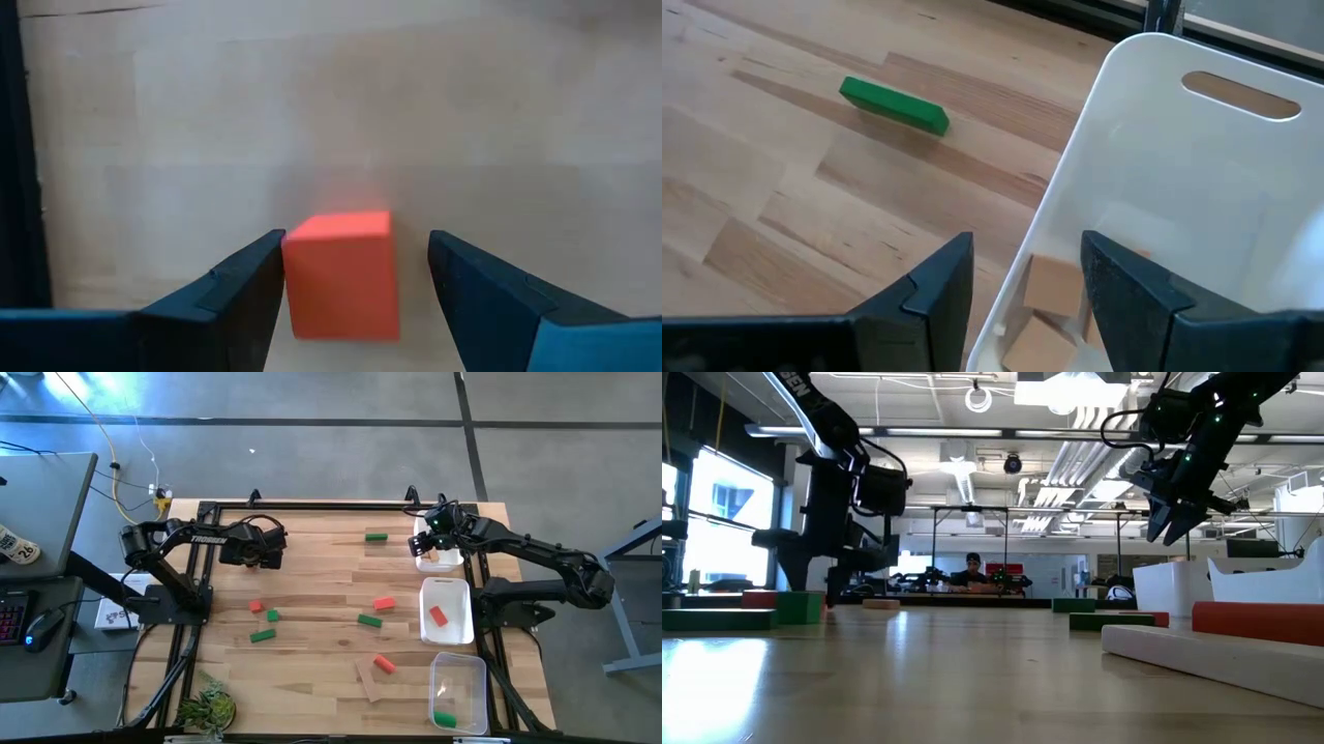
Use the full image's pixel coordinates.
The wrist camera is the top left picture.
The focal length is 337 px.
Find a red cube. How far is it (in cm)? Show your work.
Position in the image: (341, 274)
Opposite edges: (286, 279), (397, 274)
Size in pixels = √((397 − 286)² + (279 − 274)²) = 111 px
Actual size ≈ 3.1 cm
Depth = focal length × actual size ÷ size in pixels = 337 × 3.1 ÷ 111 = 9.4 cm
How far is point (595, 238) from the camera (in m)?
0.106
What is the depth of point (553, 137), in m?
0.105
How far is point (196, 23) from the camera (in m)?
0.124
